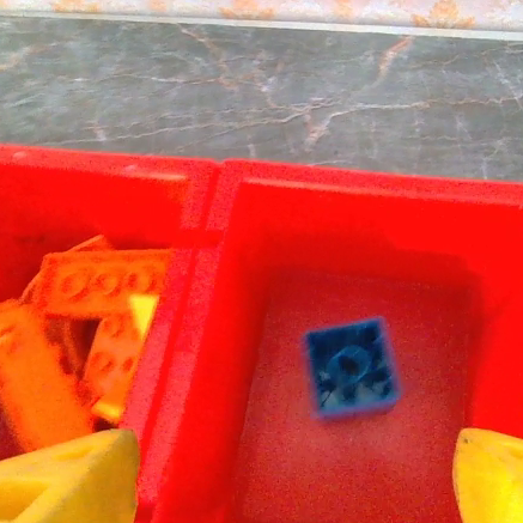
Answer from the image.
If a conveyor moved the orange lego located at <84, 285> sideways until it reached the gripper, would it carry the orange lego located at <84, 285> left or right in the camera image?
right
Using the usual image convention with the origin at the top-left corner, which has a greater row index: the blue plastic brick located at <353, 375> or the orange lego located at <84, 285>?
the blue plastic brick
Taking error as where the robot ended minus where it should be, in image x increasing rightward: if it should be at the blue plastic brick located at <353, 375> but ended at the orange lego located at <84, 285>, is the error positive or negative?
negative
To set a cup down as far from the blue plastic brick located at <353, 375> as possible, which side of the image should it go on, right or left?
left
